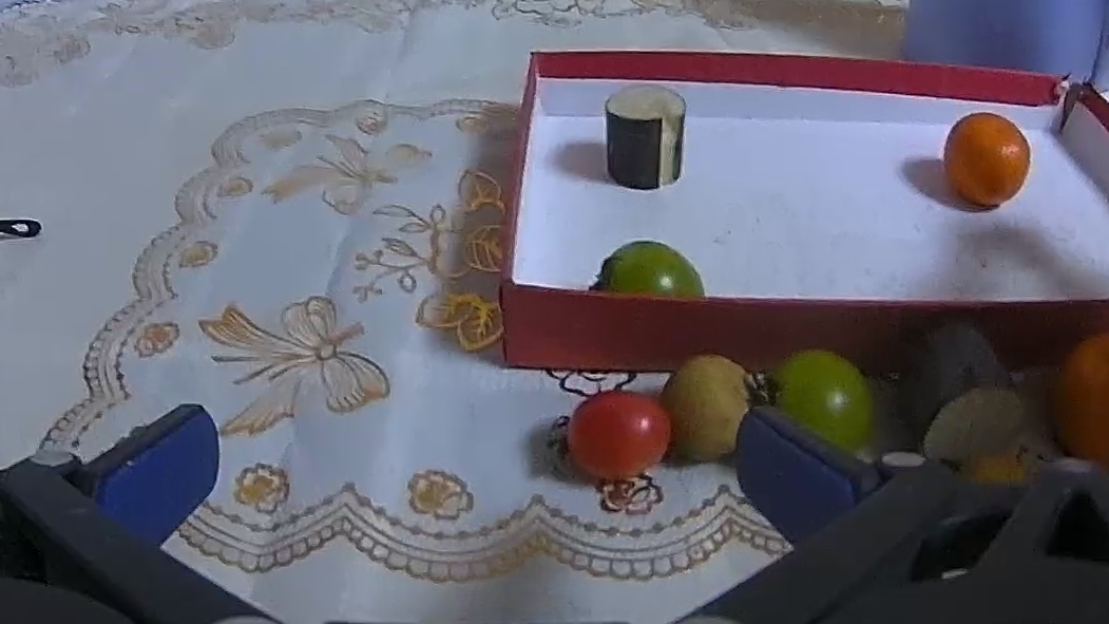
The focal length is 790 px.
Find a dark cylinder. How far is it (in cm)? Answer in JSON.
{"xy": [646, 136], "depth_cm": 32.1}
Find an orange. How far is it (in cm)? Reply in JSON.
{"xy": [987, 159], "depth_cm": 29.7}
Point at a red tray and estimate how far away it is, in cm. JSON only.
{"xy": [871, 318], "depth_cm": 21.9}
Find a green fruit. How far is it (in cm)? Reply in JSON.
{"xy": [654, 270], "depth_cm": 24.3}
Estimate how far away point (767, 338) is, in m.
0.23
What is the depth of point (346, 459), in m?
0.22
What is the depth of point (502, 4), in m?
0.54
